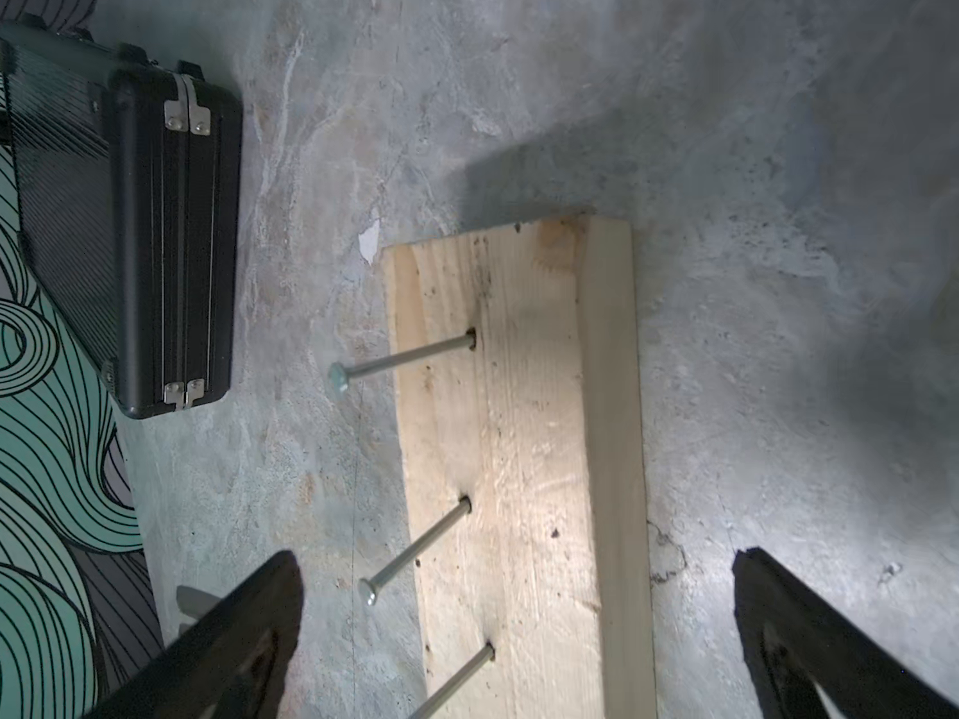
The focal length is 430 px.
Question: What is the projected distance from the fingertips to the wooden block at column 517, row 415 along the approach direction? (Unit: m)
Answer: About 0.042 meters

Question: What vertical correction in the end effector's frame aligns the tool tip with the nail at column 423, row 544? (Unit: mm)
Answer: Down: 39 millimeters

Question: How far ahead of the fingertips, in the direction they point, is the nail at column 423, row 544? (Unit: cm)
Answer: About 3.8 centimeters

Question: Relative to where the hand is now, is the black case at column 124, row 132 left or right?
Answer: Left

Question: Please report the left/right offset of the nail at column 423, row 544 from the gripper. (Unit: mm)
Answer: Left: 30 millimeters

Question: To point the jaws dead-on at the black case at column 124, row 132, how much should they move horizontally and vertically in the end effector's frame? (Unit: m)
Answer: Left: 0.215 meters, up: 0.073 meters

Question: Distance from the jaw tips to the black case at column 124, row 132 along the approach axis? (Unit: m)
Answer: About 0.193 meters

